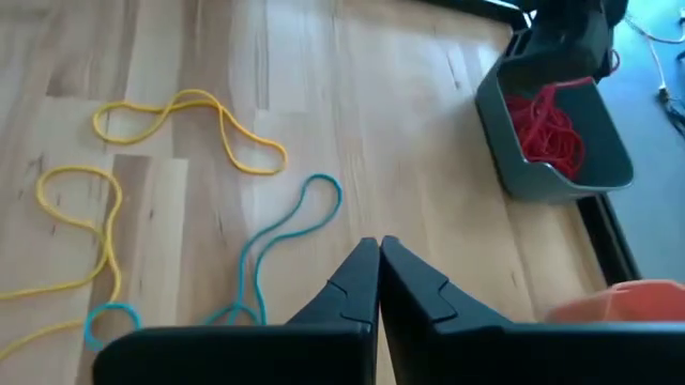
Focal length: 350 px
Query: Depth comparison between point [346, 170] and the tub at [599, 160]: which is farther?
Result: The tub at [599, 160]
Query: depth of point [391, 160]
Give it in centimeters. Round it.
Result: 29 cm
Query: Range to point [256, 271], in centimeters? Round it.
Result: 22 cm
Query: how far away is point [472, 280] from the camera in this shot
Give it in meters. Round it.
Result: 0.27 m
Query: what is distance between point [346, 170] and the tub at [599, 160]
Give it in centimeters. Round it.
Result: 24 cm
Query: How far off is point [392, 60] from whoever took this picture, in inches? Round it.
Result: 13 in
